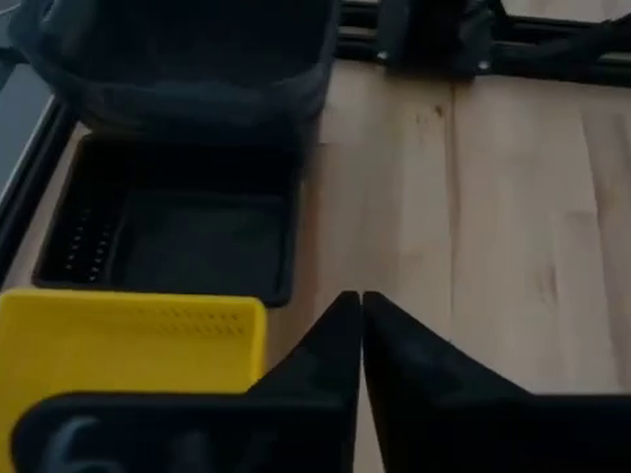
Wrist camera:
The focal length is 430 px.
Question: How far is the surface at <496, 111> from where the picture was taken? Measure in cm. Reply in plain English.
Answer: From the viewpoint of this photo, the surface at <496, 111> is 44.1 cm away.

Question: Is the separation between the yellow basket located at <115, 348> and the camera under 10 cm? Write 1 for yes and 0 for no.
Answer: 0

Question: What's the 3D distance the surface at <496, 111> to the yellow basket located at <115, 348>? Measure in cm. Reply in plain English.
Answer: Between the surface at <496, 111> and the yellow basket located at <115, 348>, the distance is 41.6 cm.

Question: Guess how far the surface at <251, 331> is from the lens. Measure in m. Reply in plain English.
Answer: From where the picture was taken, the surface at <251, 331> is about 0.253 m away.

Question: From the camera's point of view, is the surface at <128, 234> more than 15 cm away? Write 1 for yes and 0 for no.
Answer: 1

